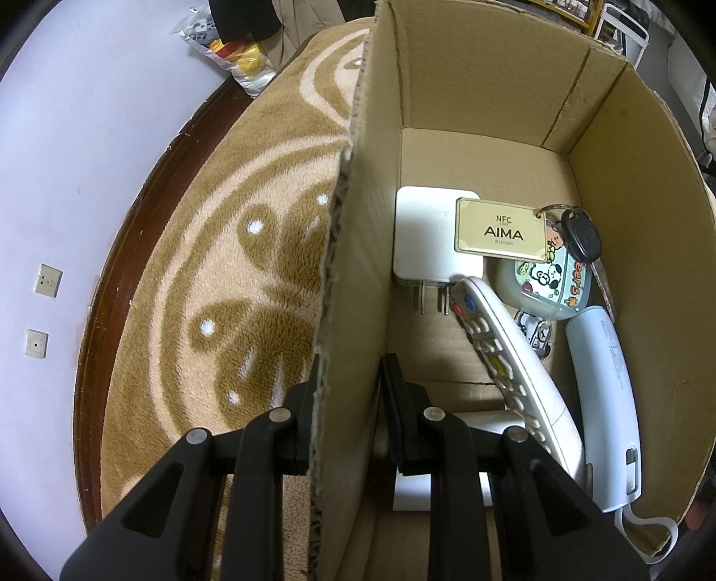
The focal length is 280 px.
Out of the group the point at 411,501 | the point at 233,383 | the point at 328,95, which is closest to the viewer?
the point at 411,501

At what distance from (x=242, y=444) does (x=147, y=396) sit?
173 millimetres

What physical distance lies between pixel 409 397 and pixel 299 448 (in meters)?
0.039

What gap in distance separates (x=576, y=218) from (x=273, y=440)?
0.549 feet

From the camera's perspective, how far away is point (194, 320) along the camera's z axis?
0.170 metres

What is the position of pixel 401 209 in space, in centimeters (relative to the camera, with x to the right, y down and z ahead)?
(2.3, -4.1, 13.2)

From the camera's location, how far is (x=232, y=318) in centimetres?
16.8

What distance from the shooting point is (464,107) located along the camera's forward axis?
13.7 centimetres

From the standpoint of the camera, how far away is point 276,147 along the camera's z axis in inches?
7.92

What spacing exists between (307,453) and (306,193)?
16.6 cm

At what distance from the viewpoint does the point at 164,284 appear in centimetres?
18.3

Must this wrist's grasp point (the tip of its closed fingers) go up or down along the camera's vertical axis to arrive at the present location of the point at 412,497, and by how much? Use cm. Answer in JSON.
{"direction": "down", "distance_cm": 6.0}

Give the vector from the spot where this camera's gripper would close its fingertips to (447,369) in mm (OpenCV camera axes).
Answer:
(50, 7, 7)

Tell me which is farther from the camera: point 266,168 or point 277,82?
point 277,82

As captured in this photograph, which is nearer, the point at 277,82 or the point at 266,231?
the point at 266,231

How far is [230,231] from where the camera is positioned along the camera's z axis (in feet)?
0.604

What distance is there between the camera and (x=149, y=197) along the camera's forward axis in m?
0.723

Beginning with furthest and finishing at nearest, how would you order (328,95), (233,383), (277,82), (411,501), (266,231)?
(277,82) > (328,95) > (266,231) > (233,383) > (411,501)

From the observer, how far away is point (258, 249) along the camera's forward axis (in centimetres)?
17.8

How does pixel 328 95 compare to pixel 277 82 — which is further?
pixel 277 82

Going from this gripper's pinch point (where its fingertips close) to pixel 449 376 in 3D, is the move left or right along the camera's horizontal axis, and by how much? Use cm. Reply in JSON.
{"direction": "right", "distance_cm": 5.1}

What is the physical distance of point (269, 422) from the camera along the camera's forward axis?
0.231 ft

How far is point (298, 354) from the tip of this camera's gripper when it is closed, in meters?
0.044

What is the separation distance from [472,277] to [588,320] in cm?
7.9

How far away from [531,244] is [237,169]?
21.9 cm

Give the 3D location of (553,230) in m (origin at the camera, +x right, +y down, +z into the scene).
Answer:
(0.106, -0.032, 0.116)

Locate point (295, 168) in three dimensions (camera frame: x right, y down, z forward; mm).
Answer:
(-45, -93, 192)
